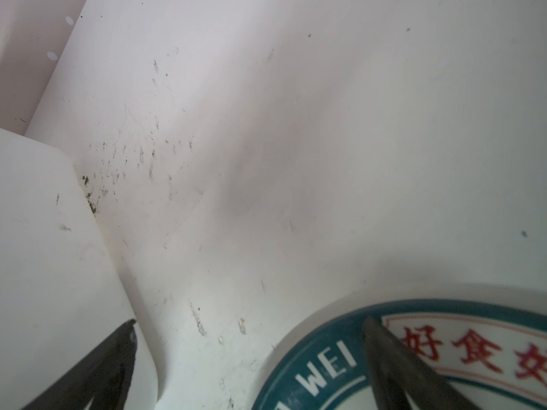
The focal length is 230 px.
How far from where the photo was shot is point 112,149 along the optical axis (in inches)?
7.79

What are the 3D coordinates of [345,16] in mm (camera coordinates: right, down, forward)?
(37, -94, 125)

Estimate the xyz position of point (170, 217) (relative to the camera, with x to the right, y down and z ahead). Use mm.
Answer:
(-75, 9, 161)

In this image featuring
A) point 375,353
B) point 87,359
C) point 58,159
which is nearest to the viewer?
point 87,359

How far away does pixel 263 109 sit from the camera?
13.9 cm

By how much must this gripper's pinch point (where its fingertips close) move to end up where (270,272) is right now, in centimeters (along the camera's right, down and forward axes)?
(0.8, -1.5, 3.3)

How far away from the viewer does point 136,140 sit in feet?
0.609

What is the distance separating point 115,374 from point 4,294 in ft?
0.270

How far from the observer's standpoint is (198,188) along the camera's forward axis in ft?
0.503

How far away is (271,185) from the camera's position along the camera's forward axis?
0.132 meters

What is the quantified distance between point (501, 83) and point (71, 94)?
1.201 ft

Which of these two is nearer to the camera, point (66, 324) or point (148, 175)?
point (66, 324)

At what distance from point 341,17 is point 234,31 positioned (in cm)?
7.2

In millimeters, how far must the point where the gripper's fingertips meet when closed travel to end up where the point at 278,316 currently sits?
32

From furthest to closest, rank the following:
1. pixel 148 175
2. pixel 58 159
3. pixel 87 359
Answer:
1. pixel 58 159
2. pixel 148 175
3. pixel 87 359

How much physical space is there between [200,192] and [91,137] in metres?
0.160

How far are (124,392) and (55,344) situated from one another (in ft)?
0.195

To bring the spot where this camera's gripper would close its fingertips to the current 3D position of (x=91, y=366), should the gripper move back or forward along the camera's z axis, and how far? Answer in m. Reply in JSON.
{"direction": "back", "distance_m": 0.030}

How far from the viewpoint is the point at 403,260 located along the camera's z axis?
0.105 metres

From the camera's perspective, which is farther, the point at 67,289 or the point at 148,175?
the point at 148,175

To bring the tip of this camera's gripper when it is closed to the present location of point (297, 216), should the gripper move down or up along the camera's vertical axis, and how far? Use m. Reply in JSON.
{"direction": "up", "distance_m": 0.043}

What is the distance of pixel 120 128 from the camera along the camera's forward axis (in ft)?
0.644

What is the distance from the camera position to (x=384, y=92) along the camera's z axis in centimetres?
11.4

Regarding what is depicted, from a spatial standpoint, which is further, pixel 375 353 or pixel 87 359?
pixel 375 353

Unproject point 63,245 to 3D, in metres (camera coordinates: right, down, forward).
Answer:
(-0.143, 0.026, 0.142)

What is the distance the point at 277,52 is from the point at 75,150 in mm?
235

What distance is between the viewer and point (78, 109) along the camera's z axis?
0.769 ft
